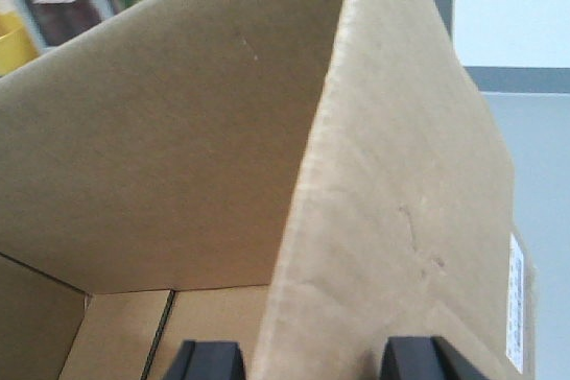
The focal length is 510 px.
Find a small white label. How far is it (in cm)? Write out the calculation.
Location: (516, 281)
Endpoints: (514, 366), (516, 239)
Size in pixels = √((516 - 514)² + (366 - 239)²) = 127 px
Real size ≈ 5.8 cm
Distance = focal length · real size / size in pixels = 510 · 5.8 / 127 = 23.3 cm
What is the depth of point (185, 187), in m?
0.280
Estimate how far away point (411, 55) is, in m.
0.149
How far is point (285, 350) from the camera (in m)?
0.095
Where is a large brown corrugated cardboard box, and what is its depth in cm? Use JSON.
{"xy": [290, 164], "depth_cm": 25.5}
